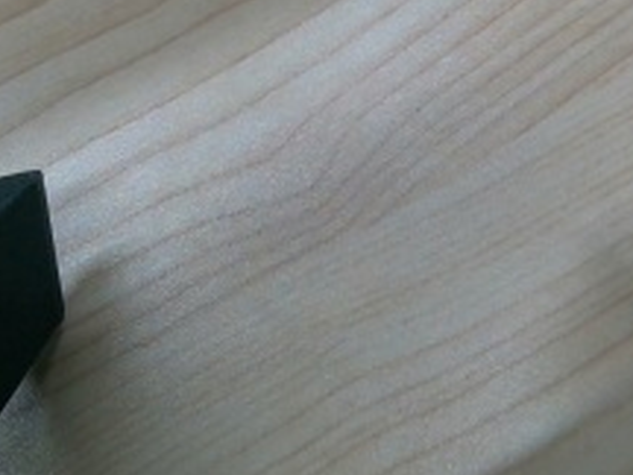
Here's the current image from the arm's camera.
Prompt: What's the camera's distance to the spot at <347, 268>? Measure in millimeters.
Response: 136 mm.

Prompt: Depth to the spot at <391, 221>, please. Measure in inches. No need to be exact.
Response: 6 in.

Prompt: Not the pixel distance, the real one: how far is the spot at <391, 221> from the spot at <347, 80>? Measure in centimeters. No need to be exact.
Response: 4 cm.

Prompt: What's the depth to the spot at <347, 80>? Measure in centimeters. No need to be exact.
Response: 15 cm.

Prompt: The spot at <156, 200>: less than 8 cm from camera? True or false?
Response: False.

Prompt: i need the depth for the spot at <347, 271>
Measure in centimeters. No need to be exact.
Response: 14 cm.

